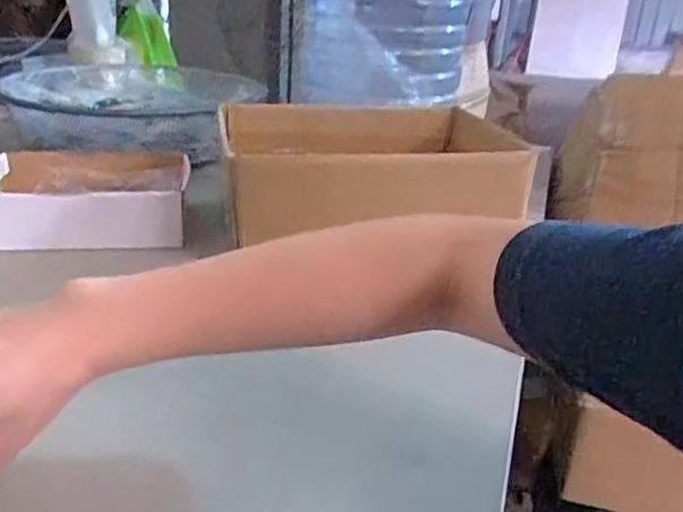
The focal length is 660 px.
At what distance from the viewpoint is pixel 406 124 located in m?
0.91

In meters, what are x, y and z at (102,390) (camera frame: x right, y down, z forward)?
(-0.151, 0.085, 0.406)

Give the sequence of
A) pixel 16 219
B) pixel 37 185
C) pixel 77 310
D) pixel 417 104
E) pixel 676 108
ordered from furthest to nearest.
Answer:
pixel 676 108 > pixel 417 104 > pixel 37 185 > pixel 16 219 > pixel 77 310

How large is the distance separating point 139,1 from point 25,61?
0.927 feet

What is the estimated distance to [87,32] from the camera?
124.7 cm

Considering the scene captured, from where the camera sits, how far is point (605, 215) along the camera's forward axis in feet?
2.87

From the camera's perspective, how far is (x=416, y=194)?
71.4 cm

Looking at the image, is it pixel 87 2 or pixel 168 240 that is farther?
pixel 87 2

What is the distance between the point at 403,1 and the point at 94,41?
667 millimetres

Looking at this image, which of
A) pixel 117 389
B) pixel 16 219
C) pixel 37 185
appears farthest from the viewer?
pixel 37 185

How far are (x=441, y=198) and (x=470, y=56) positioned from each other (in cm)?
89.4

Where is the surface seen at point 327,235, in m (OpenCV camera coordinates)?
(-0.008, -0.013, 0.400)

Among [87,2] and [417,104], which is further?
[87,2]

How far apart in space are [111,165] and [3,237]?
0.17 meters

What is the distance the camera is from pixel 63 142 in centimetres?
92.2

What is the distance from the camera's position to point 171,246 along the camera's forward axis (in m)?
0.72

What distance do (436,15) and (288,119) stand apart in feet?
0.81

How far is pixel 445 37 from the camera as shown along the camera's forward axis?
3.019 ft

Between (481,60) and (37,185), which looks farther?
(481,60)

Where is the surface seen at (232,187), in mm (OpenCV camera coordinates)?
(-108, -68, 646)

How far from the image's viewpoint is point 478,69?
1600 millimetres

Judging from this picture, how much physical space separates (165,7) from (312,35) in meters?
0.72

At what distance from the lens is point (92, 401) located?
398mm
